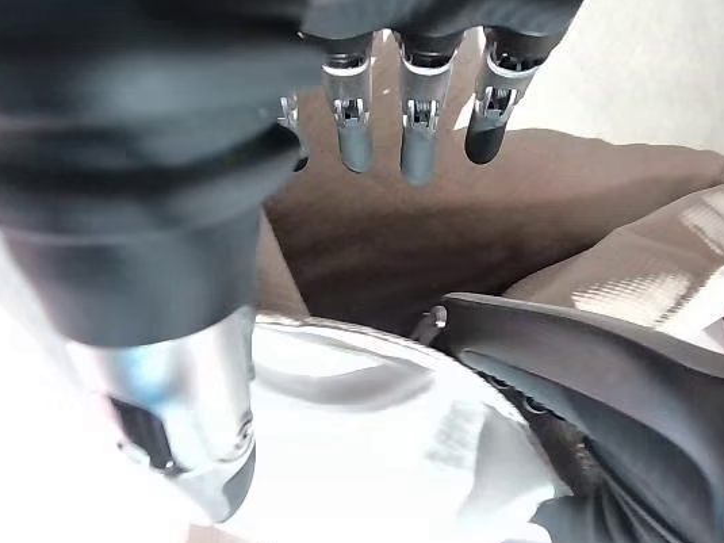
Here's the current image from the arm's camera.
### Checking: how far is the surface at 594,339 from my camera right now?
14.9 cm

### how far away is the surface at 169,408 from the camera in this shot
9.8 cm

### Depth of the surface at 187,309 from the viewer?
8.4 cm

